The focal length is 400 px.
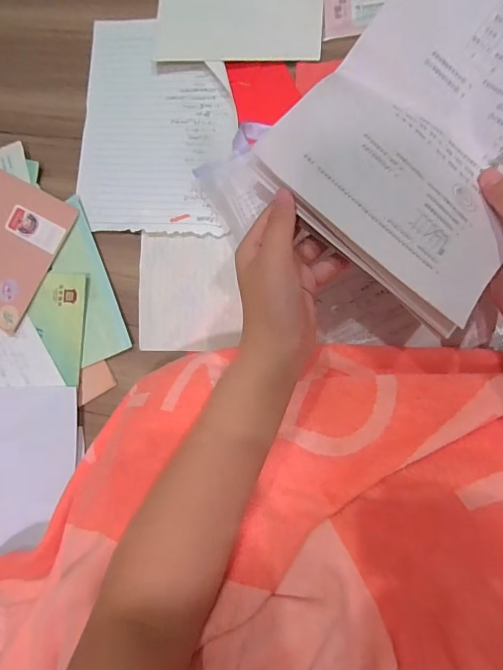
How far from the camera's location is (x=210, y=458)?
27.8 cm

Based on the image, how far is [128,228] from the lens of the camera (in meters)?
0.506

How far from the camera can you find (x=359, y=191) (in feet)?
0.954

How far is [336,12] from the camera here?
48.7cm

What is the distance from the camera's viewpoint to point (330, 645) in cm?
31.8

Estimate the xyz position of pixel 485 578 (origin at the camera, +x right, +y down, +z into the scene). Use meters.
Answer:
(0.177, 0.185, 0.304)

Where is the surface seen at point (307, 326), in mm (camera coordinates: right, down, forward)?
(40, -6, 289)

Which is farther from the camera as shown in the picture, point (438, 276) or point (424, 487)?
point (424, 487)

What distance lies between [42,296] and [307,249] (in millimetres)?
361

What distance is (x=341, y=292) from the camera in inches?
15.92

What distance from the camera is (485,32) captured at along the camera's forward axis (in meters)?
0.293

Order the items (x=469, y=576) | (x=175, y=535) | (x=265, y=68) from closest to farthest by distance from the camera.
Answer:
(x=175, y=535) < (x=469, y=576) < (x=265, y=68)

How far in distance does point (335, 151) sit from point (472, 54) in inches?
5.02

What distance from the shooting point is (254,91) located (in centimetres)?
49.1

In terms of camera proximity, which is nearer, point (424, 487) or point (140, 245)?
point (424, 487)

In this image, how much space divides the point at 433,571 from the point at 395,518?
4.6 cm

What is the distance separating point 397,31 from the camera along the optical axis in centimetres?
30.2

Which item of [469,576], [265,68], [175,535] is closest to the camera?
[175,535]

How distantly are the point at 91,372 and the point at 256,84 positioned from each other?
0.411 m

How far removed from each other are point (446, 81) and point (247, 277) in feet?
0.707

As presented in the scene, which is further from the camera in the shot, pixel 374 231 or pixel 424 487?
pixel 424 487

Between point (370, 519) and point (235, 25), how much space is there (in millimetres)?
589

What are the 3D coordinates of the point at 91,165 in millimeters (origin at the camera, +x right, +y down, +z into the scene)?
(-208, -221, 522)
